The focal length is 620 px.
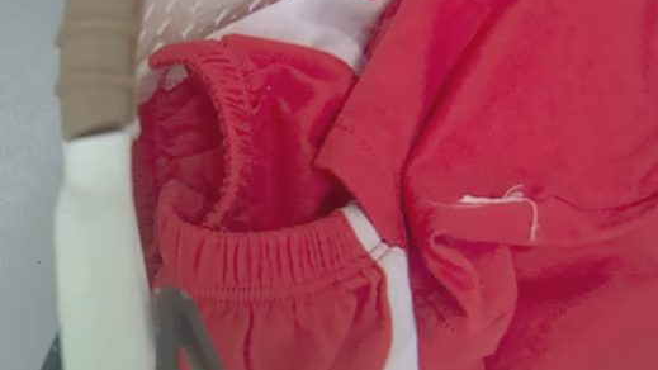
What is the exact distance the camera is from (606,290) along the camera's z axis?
0.257m

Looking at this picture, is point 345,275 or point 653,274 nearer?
point 345,275

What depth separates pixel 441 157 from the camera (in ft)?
0.732

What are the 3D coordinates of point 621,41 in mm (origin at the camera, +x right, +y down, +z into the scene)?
(96, -48, 250)

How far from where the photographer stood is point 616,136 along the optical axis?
9.71 inches

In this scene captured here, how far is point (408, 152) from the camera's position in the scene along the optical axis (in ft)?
0.730

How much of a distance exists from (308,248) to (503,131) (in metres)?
0.083

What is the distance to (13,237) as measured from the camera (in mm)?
372

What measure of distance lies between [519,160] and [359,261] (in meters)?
0.072

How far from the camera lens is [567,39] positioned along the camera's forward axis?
0.244 m

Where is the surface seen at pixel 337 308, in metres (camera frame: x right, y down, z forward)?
(0.003, 0.037, 0.191)

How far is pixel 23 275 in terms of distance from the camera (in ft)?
1.229

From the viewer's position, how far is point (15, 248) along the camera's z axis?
14.68 inches

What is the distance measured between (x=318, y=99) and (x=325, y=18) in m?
0.035

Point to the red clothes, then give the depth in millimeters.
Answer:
[545, 150], 237 millimeters

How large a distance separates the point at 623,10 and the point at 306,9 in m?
0.108
